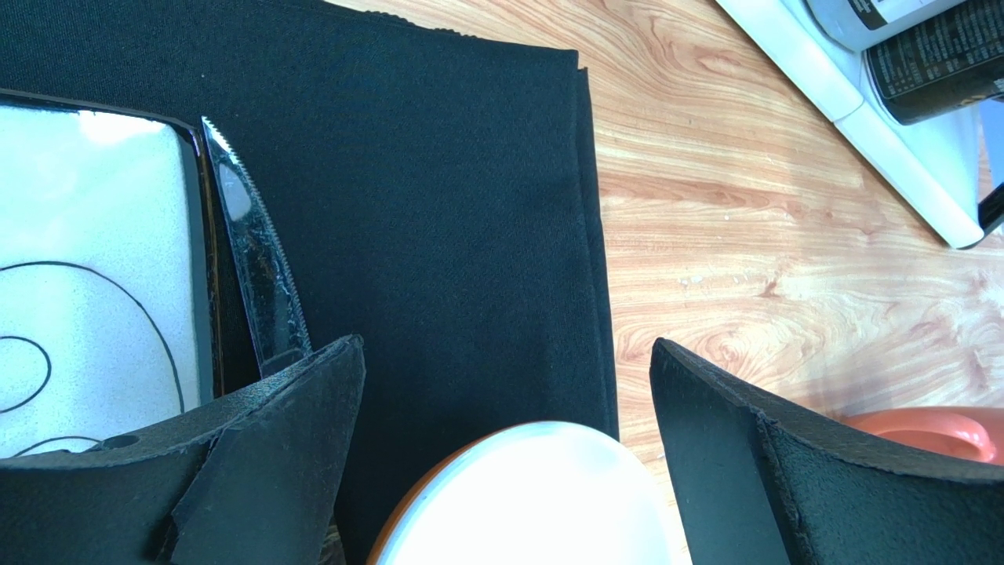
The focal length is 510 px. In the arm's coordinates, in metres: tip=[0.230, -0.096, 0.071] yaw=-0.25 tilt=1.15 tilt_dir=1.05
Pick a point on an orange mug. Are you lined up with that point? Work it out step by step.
Orange mug: pixel (960, 432)
Spot straight below the gripper: (428, 361)
Gap right in the picture ~ 0.273 m
Gap up in the picture ~ -0.033 m
Picture right, in the arm's axes = (cos(yaw), sin(yaw)) = (cos(-0.25), sin(-0.25)) = (0.969, -0.247)
Picture up, in the arm's axes = (-sin(yaw), cos(yaw)) = (0.247, 0.969)
Move = gap right * picture right + gap up * picture up = 0.273 * (0.969, -0.247) + (-0.033) * (0.247, 0.969) = (0.256, -0.099) m
New position = tip + move = (0.230, -0.096) + (0.256, -0.099) = (0.486, -0.195) m
Distance to move = sqrt(0.256**2 + (-0.099)**2) = 0.274 m
Lined up (within 0.02 m)? 0.274 >= 0.02, so no
